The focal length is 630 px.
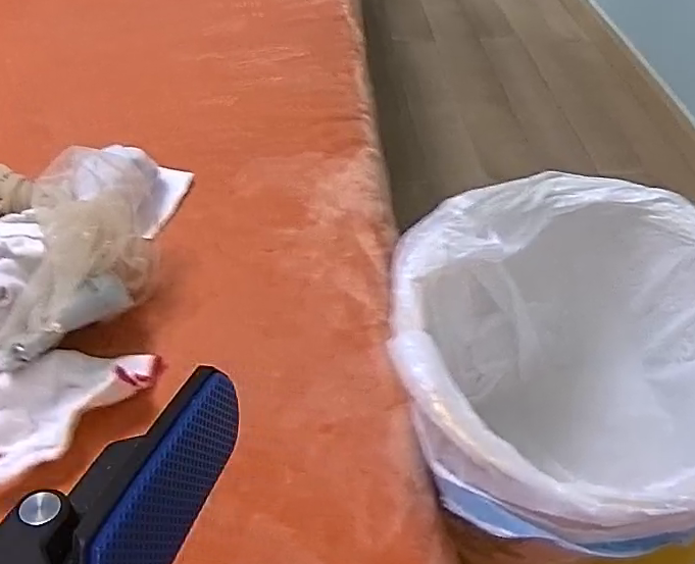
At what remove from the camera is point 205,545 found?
11.88 inches

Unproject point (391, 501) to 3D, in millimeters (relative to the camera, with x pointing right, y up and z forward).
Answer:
(19, -116, 321)

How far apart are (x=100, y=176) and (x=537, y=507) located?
35.5 cm

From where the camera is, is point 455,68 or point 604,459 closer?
point 604,459

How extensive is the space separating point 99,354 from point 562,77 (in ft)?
4.704

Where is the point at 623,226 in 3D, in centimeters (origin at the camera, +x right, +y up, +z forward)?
(20.2, 3.8, 43.4)

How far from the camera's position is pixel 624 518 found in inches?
10.68

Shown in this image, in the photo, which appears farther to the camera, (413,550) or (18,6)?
(18,6)

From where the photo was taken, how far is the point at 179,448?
9.9 cm

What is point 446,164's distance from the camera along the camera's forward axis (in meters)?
1.263

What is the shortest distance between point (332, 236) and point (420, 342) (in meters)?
0.144

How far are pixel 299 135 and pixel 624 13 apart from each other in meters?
1.367

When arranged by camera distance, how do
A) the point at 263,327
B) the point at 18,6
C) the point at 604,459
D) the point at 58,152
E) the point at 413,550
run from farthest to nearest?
the point at 18,6 > the point at 58,152 > the point at 604,459 > the point at 263,327 > the point at 413,550

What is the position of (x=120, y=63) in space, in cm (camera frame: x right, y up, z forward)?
(-25.3, 22.0, 62.4)

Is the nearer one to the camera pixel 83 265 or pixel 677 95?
pixel 83 265

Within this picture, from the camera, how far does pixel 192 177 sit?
491 mm

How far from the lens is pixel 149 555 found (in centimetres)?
8.6

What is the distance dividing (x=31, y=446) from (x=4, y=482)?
0.092ft

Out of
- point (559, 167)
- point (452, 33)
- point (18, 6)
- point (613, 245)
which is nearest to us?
point (613, 245)

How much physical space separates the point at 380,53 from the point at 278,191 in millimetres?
1210

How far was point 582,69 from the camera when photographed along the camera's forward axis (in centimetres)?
151.8

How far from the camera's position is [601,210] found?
430 mm

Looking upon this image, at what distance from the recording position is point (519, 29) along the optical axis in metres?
1.675
